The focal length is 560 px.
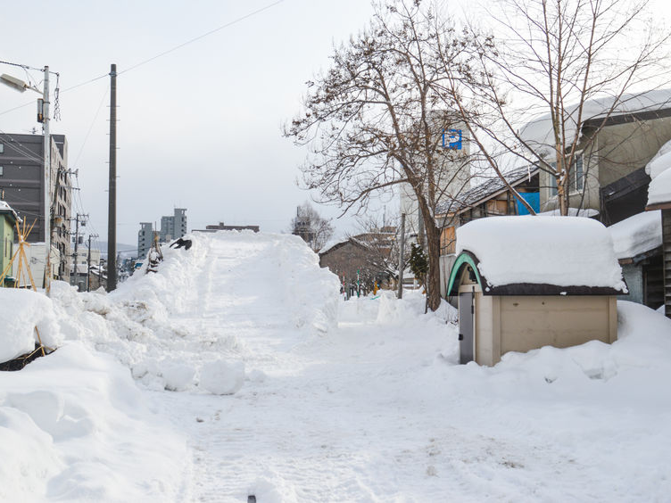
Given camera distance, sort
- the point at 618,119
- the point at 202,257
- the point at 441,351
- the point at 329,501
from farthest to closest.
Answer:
the point at 202,257 > the point at 618,119 > the point at 441,351 > the point at 329,501

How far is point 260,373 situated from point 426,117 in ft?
37.3

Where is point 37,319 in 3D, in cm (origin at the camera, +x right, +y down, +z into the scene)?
(-438, 100, 824)

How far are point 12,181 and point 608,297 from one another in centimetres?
7187

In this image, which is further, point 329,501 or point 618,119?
point 618,119

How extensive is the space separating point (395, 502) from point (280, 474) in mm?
1273

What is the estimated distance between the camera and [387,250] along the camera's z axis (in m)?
50.3

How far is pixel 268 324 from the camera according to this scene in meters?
17.2

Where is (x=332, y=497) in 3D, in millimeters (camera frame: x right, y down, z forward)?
(-27, 2149, 4898)

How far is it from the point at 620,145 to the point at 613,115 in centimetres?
112

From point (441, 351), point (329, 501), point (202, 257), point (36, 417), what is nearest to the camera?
point (329, 501)

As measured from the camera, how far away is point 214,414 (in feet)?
26.7

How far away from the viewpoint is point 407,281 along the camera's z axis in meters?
53.1

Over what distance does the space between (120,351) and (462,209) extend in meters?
19.6

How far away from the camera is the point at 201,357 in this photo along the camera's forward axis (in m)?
12.7

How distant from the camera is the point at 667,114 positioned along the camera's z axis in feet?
55.2

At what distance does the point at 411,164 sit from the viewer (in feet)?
62.2

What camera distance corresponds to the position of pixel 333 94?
63.3ft

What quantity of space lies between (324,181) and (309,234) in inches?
2081

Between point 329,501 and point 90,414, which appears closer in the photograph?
point 329,501

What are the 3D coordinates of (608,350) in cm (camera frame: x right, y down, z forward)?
(432, 158, 888)

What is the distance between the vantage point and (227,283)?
830 inches

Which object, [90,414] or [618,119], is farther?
[618,119]
